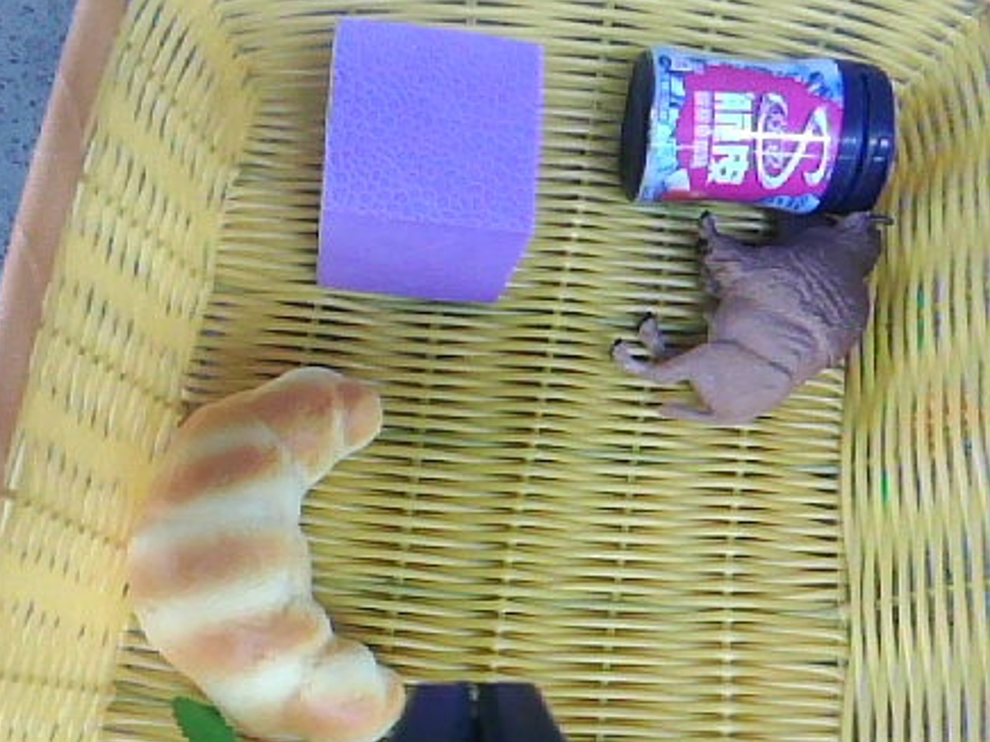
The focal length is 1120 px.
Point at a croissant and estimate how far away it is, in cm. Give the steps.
Pixel: (256, 558)
Edge pixels: (247, 393), (274, 740)
Size in the image = sqrt((274 - 247)**2 + (740 - 393)**2) = 348 px
Actual size ~ 9.9 cm
Depth = focal length * actual size / size in the image = 1120 * 9.9 / 348 = 31.9 cm
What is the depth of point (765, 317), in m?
0.347
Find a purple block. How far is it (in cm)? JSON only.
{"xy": [426, 162], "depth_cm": 31.5}
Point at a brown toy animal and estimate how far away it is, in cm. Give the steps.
Pixel: (768, 340)
Edge pixels: (686, 417), (823, 218)
Size in the image = sqrt((823 - 686)**2 + (417 - 218)**2) = 242 px
Actual size ~ 7.8 cm
Depth = focal length * actual size / size in the image = 1120 * 7.8 / 242 = 36.1 cm
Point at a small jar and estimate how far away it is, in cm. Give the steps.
Pixel: (756, 128)
Edge pixels: (623, 122), (896, 142)
Size in the image = sqrt((896 - 623)**2 + (142 - 122)**2) = 274 px
Actual size ~ 8.5 cm
Depth = focal length * actual size / size in the image = 1120 * 8.5 / 274 = 34.7 cm
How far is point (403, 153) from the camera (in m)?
0.315
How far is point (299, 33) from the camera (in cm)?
36.5
